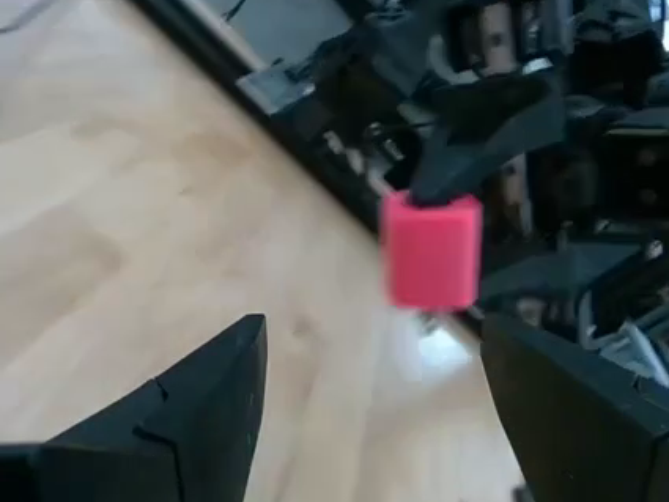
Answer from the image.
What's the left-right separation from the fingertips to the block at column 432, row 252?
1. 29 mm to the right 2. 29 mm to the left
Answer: 1
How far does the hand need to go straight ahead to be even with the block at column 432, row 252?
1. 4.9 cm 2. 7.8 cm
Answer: 2
